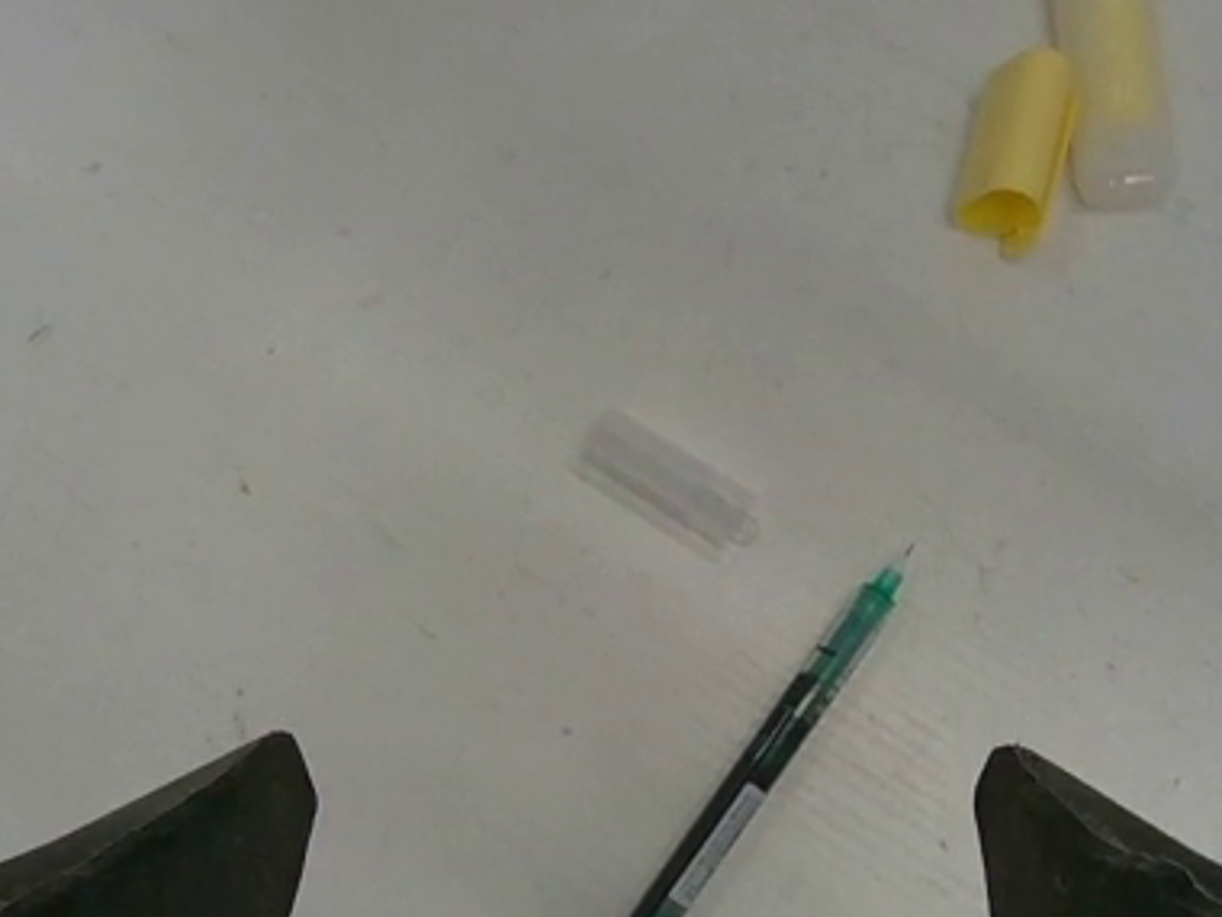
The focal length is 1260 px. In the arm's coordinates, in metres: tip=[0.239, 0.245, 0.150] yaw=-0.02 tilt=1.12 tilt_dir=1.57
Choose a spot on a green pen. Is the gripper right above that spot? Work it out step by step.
Green pen: at (779, 731)
Spot straight below the gripper: (690, 851)
Offset right in the image ≈ 0.019 m
Offset up in the image ≈ 0.026 m
Image right, in the arm's axes = (cos(yaw), sin(yaw)) = (cos(-0.02), sin(-0.02)) = (1.000, -0.020)
Image up, in the arm's axes = (-sin(yaw), cos(yaw)) = (0.020, 1.000)
Move = offset right × image right + offset up × image up = 0.019 × (1.000, -0.020) + 0.026 × (0.020, 1.000) = (0.020, 0.026) m
Target = tip + move = (0.239, 0.245) + (0.020, 0.026) = (0.259, 0.271) m
Distance to move = √(0.020² + 0.026²) = 0.033 m
Lined up (within 0.02 m)? 0.033 ≥ 0.02, so no
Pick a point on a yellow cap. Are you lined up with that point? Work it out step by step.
Yellow cap: at (1017, 149)
Spot straight below the gripper: (690, 851)
Offset right in the image ≈ 0.075 m
Offset up in the image ≈ 0.156 m
Image right, in the arm's axes = (cos(yaw), sin(yaw)) = (cos(-0.02), sin(-0.02)) = (1.000, -0.020)
Image up, in the arm's axes = (-sin(yaw), cos(yaw)) = (0.020, 1.000)
Move = offset right × image right + offset up × image up = 0.075 × (1.000, -0.020) + 0.156 × (0.020, 1.000) = (0.078, 0.154) m
Target = tip + move = (0.239, 0.245) + (0.078, 0.154) = (0.317, 0.399) m
Distance to move = √(0.078² + 0.154²) = 0.173 m
Lined up (within 0.02 m)? 0.173 ≥ 0.02, so no
